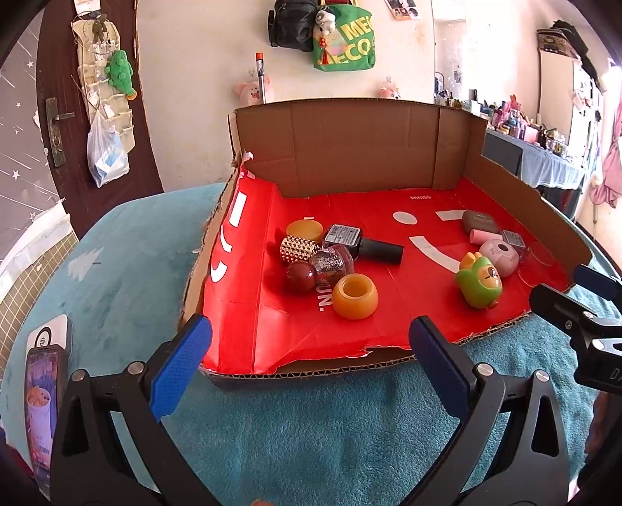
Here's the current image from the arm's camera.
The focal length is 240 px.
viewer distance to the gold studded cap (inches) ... 8.2
